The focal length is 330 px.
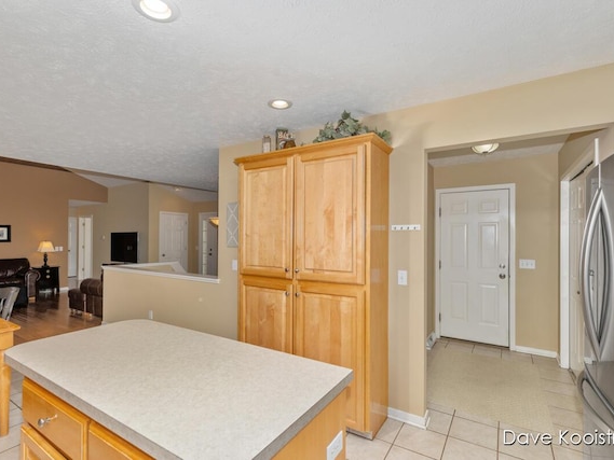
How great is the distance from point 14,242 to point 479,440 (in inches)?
352

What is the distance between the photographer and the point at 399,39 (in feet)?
5.41

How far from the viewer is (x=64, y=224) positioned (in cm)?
785

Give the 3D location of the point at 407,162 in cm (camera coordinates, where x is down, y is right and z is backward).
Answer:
(-52, 76, -254)

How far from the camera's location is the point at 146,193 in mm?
7651

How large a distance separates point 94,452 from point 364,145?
201cm

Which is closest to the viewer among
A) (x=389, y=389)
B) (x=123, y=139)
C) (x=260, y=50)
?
(x=260, y=50)

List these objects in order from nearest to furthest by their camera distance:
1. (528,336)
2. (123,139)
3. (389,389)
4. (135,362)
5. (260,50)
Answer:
(135,362) → (260,50) → (389,389) → (123,139) → (528,336)

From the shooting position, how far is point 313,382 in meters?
1.11

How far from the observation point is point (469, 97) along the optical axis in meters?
2.32

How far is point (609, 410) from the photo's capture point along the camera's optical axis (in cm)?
139

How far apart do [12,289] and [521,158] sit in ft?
17.6

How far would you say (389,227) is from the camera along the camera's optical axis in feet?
8.54

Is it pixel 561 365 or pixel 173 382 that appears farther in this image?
pixel 561 365

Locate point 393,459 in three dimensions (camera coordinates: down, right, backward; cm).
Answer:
(145, 54, -210)

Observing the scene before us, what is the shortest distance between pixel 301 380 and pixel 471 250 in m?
3.92

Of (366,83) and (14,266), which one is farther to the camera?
(14,266)

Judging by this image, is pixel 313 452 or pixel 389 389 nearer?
pixel 313 452

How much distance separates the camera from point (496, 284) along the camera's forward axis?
421 cm

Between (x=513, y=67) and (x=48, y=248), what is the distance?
8.71m

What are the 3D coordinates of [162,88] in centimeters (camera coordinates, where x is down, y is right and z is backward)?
(-94, -96, -216)

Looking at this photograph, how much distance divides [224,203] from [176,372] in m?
2.61

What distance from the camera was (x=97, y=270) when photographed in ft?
29.1
